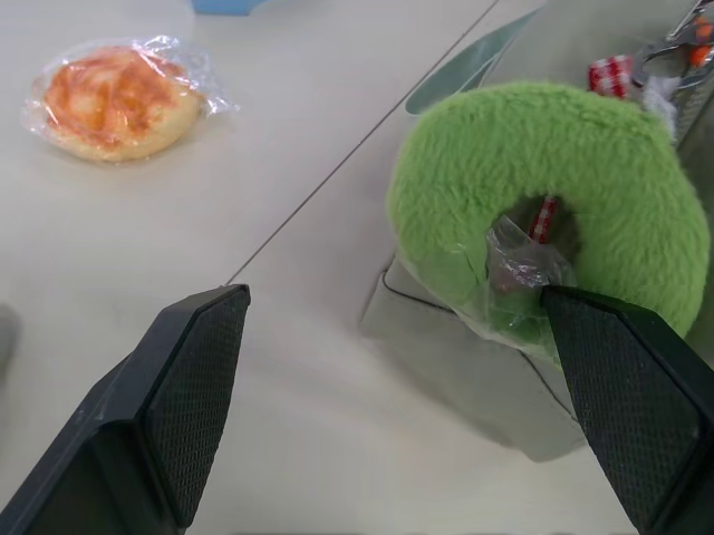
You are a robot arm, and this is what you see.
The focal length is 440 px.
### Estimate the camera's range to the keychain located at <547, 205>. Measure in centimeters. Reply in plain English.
The image puts the keychain located at <547, 205> at a depth of 9.5 cm.

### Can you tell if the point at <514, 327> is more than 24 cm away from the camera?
No.

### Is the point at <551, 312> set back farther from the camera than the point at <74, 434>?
Yes.

